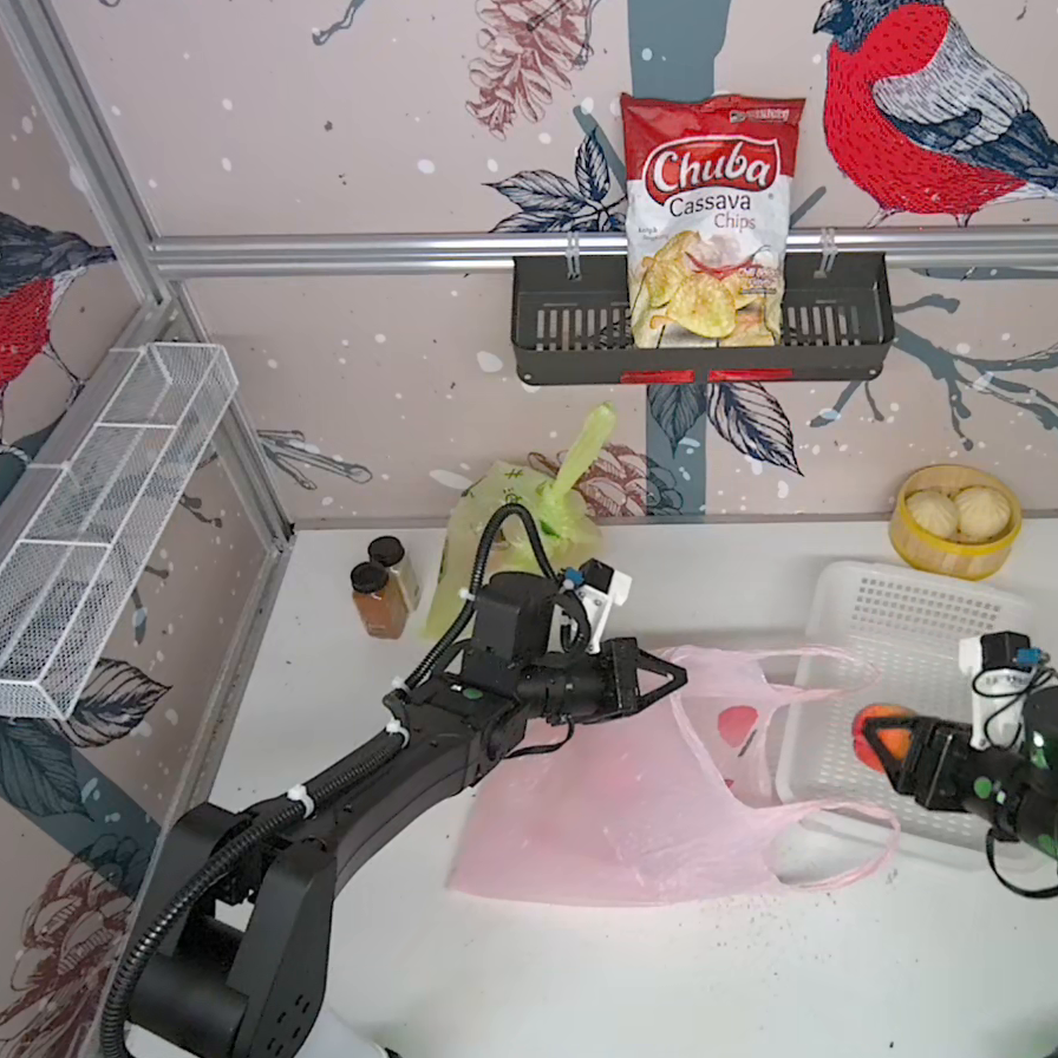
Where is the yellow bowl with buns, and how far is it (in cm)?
(949, 521), 115.4 cm
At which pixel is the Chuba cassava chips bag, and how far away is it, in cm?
(706, 261), 86.8 cm
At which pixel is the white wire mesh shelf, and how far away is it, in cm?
(171, 396), 94.2 cm
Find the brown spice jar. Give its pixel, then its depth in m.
(380, 605), 1.058 m
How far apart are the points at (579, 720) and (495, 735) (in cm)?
16.5
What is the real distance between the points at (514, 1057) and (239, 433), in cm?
83.0
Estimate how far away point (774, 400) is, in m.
1.159
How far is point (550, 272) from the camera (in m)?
0.930
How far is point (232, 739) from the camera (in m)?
1.016
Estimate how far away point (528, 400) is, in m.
1.144
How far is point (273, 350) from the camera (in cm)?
107.6
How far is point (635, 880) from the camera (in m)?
0.819
